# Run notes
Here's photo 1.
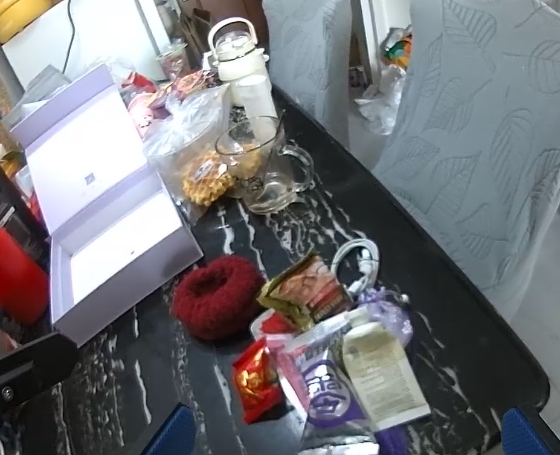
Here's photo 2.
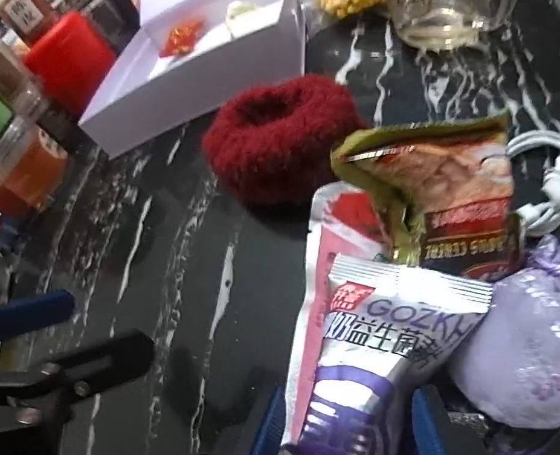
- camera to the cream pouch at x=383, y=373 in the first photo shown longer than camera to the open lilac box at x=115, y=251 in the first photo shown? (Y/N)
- N
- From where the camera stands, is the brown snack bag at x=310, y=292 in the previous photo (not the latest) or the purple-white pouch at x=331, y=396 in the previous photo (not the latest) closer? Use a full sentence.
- Of the brown snack bag at x=310, y=292 in the previous photo (not the latest) and the purple-white pouch at x=331, y=396 in the previous photo (not the latest), the lower depth value goes to the purple-white pouch.
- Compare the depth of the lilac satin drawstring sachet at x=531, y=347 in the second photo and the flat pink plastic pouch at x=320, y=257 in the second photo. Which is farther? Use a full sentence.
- Ranking the lilac satin drawstring sachet at x=531, y=347 in the second photo and the flat pink plastic pouch at x=320, y=257 in the second photo by depth, the farther comes out as the flat pink plastic pouch.
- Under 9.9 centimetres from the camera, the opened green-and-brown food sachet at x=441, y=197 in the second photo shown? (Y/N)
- N
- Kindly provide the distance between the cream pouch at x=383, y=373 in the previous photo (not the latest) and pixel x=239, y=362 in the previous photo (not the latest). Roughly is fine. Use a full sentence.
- The 3D distance between the cream pouch at x=383, y=373 in the previous photo (not the latest) and pixel x=239, y=362 in the previous photo (not the latest) comes to 14 centimetres.
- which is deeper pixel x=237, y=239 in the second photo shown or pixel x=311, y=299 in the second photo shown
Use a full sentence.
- In terms of distance to the camera, between pixel x=237, y=239 in the second photo shown and pixel x=311, y=299 in the second photo shown the larger belongs to pixel x=237, y=239 in the second photo shown.
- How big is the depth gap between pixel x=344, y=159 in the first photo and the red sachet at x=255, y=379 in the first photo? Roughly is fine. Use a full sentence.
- Relative to the camera, pixel x=344, y=159 in the first photo is deeper than the red sachet at x=255, y=379 in the first photo by 24 centimetres.
